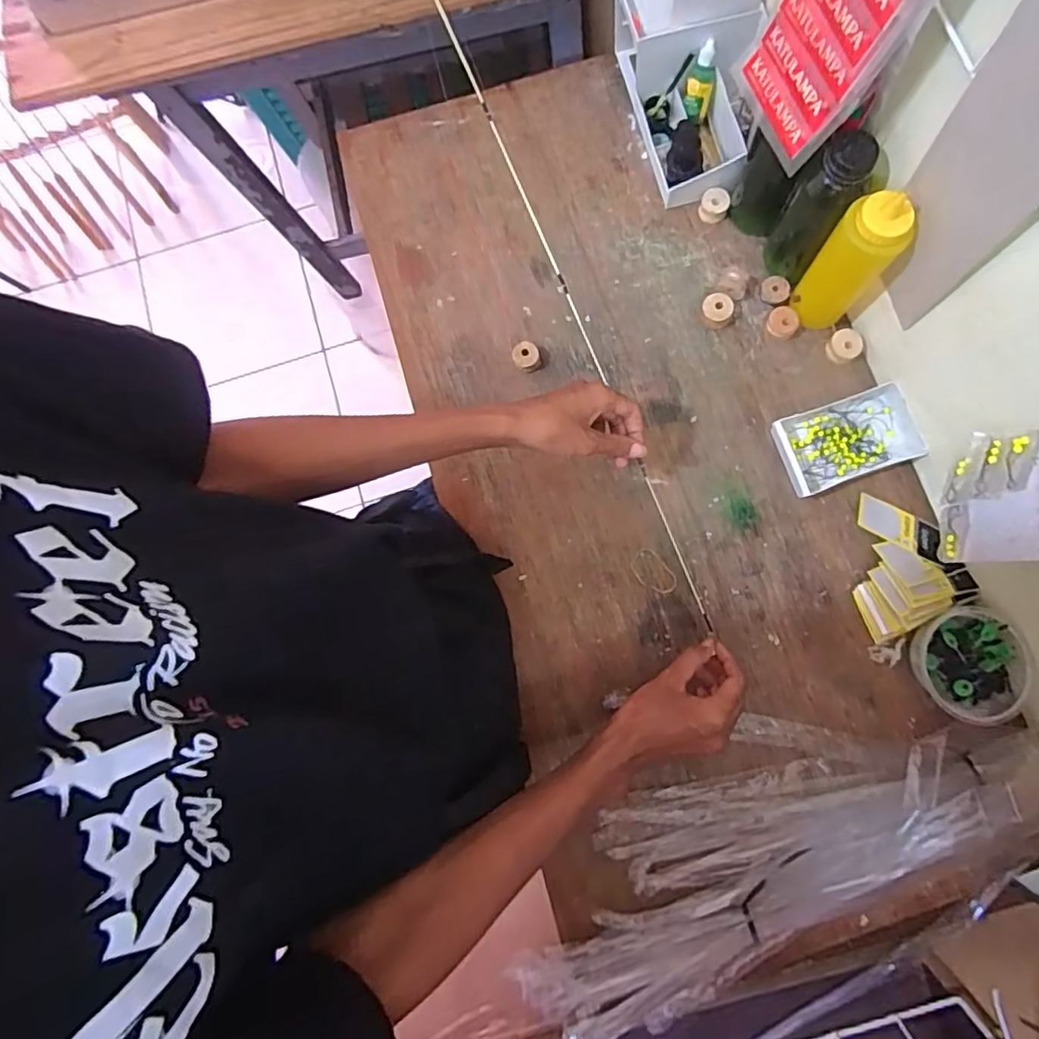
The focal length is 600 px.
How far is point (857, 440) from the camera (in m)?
0.629
